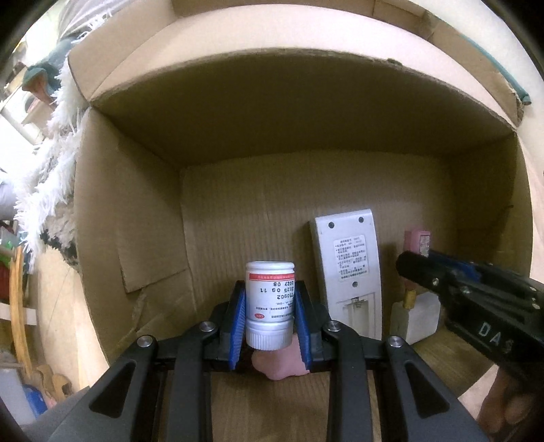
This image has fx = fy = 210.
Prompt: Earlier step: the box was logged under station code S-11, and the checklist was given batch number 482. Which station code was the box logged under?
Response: The box was logged under station code S-11.

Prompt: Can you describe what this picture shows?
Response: A black gripper holds a small white bottle with a red-banded label over an open brown box containing a white device and a few other small items.

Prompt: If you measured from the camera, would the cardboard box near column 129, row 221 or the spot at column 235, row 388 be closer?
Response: The cardboard box near column 129, row 221.

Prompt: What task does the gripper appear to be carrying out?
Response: It seems to be putting a small white bottle into a box or taking it out.

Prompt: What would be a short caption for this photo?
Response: Gripper holding bottle over open box

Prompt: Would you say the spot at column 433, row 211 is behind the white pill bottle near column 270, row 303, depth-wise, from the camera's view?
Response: Yes.

